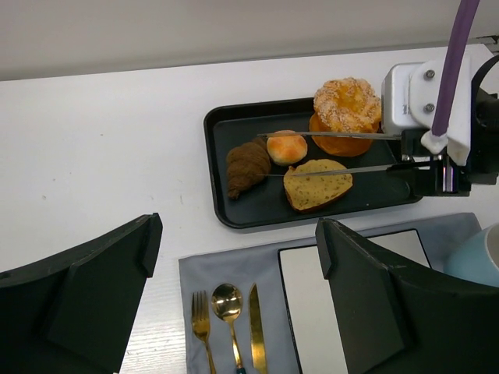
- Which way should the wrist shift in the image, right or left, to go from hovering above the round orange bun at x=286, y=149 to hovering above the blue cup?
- Right.
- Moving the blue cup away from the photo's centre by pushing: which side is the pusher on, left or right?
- Left.
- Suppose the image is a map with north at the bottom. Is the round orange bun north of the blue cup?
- No.
